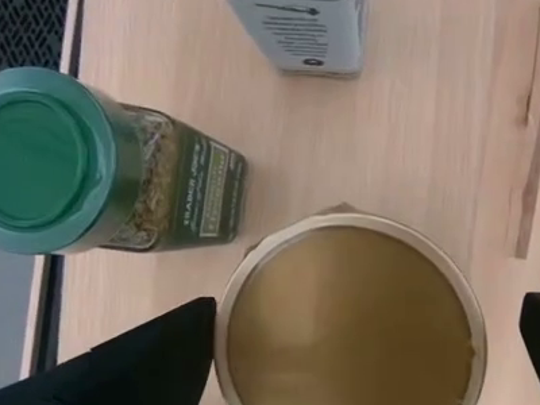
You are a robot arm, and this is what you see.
Measuring each object's horizontal distance from the right edge of the image, which is farther, the green lid located at column 30, row 157 or the tan lid located at column 351, row 346?
The green lid

To grab the green lid located at column 30, row 157, should the operator jog the gripper to the left or right, as seen in the camera image?
Left

If fog creeps into the image from the bottom edge, which of the tan lid located at column 351, row 346 or the green lid located at column 30, row 157 is swallowed first?
The tan lid

